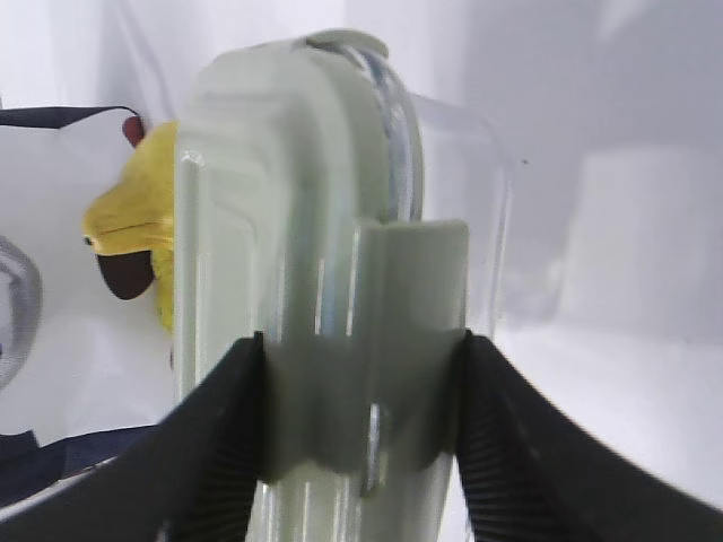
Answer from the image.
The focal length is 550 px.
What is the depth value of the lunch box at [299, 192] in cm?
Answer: approximately 10.9 centimeters
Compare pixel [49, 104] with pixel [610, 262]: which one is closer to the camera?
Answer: pixel [610, 262]
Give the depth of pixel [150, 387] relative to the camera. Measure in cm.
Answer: approximately 38.1 centimeters
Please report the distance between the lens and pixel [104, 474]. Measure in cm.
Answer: approximately 6.8 centimeters
